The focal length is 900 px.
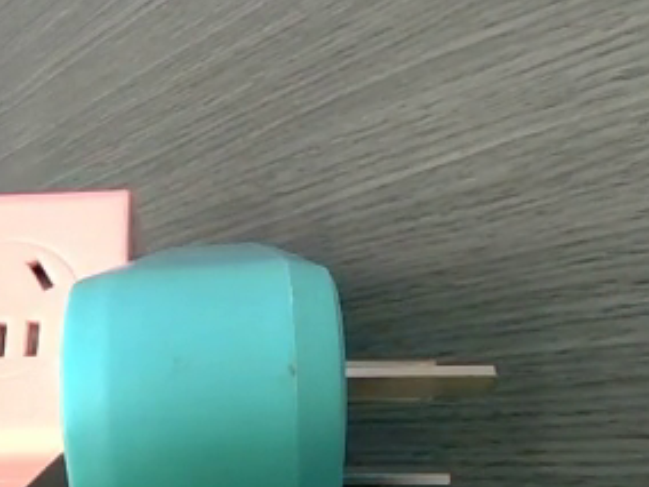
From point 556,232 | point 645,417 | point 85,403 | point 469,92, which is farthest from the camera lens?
point 469,92

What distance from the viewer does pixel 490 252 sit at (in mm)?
185

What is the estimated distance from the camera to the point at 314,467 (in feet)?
0.309

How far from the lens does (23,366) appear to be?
0.155 metres

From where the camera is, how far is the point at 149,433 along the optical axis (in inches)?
3.58

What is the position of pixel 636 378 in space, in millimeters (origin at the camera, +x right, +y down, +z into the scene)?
(53, 23, 156)

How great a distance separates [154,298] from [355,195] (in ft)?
0.411

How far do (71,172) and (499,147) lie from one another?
7.41 inches

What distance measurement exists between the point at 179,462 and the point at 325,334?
21 mm

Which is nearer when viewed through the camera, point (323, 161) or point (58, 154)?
point (323, 161)

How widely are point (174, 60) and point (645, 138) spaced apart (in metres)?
0.168

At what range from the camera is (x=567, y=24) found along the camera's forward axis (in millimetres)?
187

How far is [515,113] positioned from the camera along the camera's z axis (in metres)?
0.190

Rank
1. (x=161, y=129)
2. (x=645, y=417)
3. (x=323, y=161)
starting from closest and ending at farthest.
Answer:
(x=645, y=417)
(x=323, y=161)
(x=161, y=129)

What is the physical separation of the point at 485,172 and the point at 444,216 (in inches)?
0.49

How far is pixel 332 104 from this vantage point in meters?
0.231

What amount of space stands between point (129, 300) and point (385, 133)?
0.129 m

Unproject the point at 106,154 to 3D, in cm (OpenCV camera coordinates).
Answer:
(-7.6, -3.1, 31.2)

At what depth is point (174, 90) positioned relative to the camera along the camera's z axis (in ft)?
0.947

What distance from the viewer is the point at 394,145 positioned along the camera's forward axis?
0.696 feet

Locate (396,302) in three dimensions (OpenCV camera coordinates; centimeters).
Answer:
(1.5, 1.3, 19.9)

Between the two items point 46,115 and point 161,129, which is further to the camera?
point 46,115

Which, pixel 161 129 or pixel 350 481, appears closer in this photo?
pixel 350 481
